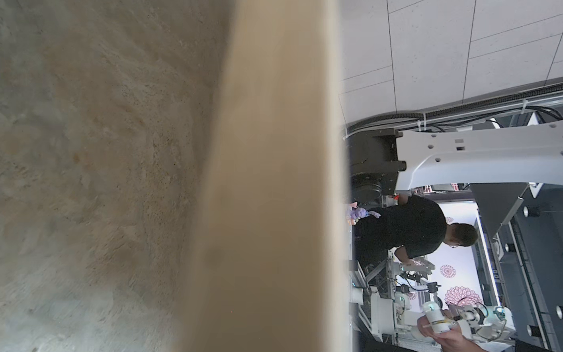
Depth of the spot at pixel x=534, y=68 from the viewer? 61.7 centimetres
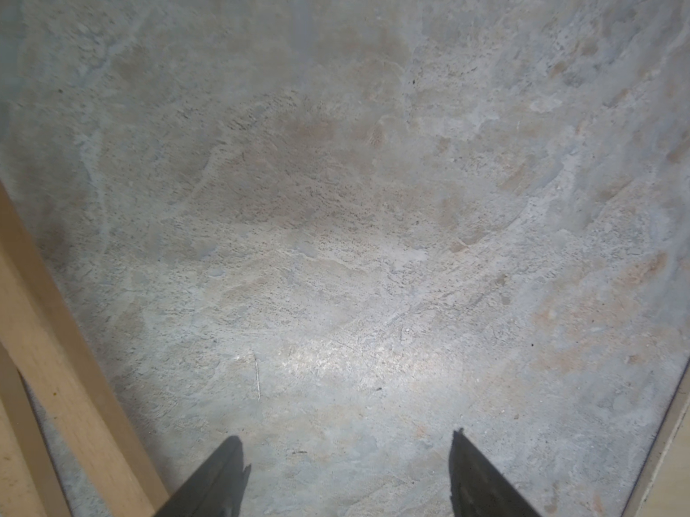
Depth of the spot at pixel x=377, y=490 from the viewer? 19.0 centimetres
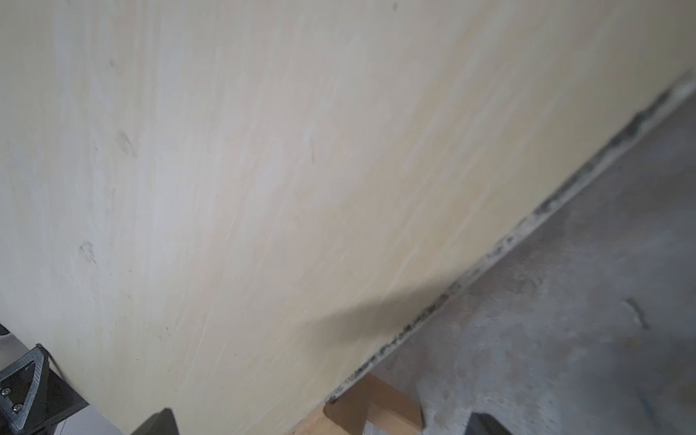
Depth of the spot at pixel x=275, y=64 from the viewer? 8.1 centimetres
